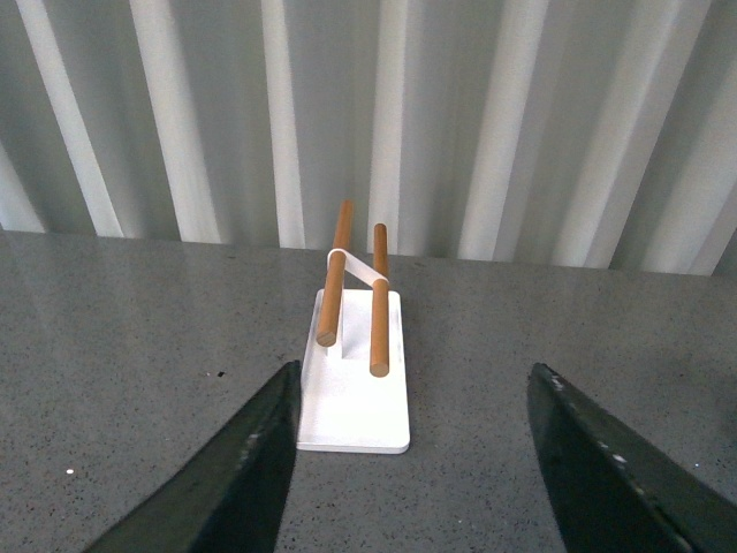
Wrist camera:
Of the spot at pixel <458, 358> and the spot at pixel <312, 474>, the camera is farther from the spot at pixel <458, 358>.
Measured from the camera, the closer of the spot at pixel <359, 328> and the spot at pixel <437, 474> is the spot at pixel <437, 474>.
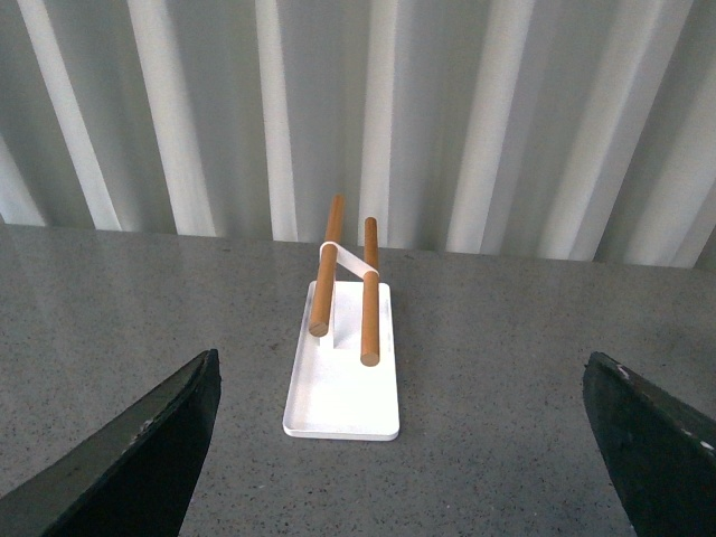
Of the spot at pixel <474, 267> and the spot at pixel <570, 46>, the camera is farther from the spot at pixel <474, 267>.
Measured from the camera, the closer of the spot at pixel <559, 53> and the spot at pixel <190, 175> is the spot at pixel <559, 53>.
